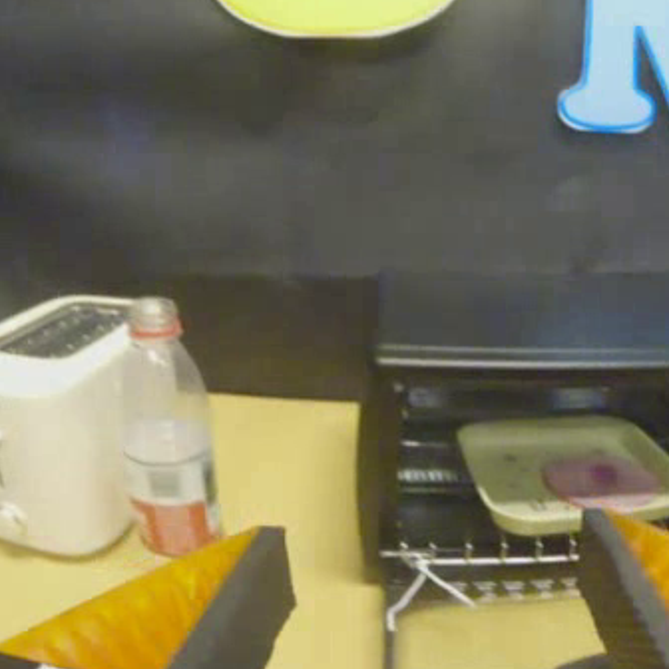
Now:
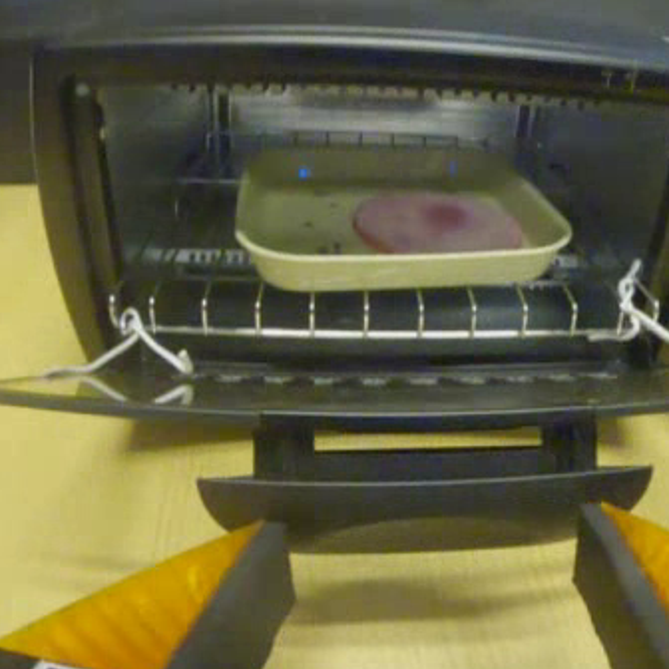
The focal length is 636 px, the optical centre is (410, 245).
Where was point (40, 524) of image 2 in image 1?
[326, 668]
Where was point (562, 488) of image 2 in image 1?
out of view
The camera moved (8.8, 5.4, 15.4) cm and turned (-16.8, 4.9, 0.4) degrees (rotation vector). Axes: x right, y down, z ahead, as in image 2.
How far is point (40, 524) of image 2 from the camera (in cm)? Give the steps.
Same point in image 1: (326, 668)
Lens distortion: too large to triangulate
Depth by eye ≈ 23.0 cm
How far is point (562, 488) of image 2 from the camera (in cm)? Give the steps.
Same point in image 1: out of view, so can't triangulate
Depth by eye ≈ 15.7 cm
